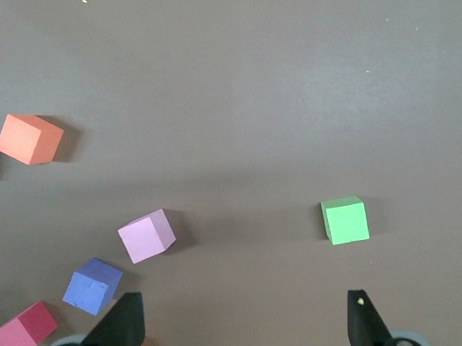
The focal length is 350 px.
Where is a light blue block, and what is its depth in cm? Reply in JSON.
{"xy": [96, 279], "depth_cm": 57.5}
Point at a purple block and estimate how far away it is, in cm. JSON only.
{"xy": [147, 235], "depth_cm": 55.6}
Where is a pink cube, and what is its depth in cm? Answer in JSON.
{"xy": [18, 336], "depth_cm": 58.3}
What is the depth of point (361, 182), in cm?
58.9
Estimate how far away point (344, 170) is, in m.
0.588
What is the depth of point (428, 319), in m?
0.612
